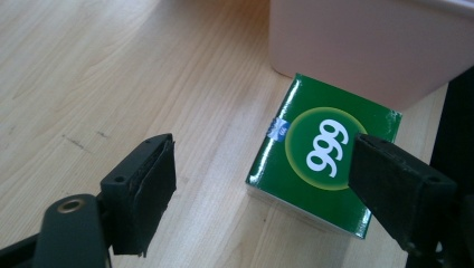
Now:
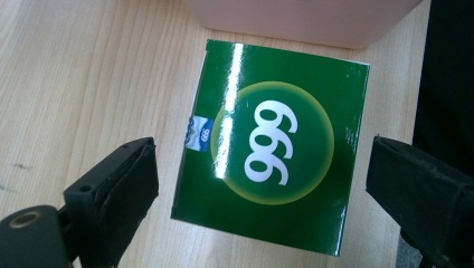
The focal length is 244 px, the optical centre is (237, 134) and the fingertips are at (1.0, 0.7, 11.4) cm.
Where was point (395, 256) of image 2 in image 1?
out of view
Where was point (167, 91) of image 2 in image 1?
[234, 107]
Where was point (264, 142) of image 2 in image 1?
[323, 145]
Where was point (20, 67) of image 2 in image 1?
[128, 64]
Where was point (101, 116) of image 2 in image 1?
[177, 113]
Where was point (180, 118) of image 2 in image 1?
[239, 130]
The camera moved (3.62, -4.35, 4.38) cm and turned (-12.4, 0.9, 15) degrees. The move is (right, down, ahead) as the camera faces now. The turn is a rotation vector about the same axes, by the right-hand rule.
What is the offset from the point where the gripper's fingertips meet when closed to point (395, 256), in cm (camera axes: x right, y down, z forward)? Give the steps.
Match in image 1: out of view, so can't triangulate
Depth ≈ 17.0 cm
Right of the camera ≈ 11.2 cm
Down from the camera ≈ 8.6 cm
From the fingertips = (right, down, depth) − fingertips = (11.2, 8.6, 17.0) − (1.0, 0.7, 11.4) = (10.2, 7.9, 5.6) cm
Between the fingers? no
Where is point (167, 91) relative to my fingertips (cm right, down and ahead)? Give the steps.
Match in image 1: (234, 107)
Lens distortion: small
Corrected for the turn = (234, 107) rotated by (12.4, -0.9, -15) degrees = (216, 54)
Shift in x = 216 − 167 = 49 px
Pixels from centre = 216 − 237 = -21 px
Depth = (focal length × move right − pixels from centre × move ahead) / shift = (244 × 3.62 − (-21) × 4.38) / 49 = (883.28 − (-91.98)) / 49 = 975.26 / 49 = 19.9 cm
Right of the camera = (x − centre x) × depth / focal length = (167 − 237) × 19.9 / 244 = -5.7 cm
Down from the camera = (y − centre y) × depth / focal length = (91 − 134) × 19.9 / 244 = -3.5 cm
From the fingertips = (right, down, depth) − fingertips = (-5.7, -3.5, 19.9) − (1.0, 0.7, 11.4) = (-6.7, -4.2, 8.5) cm
Between the fingers? no
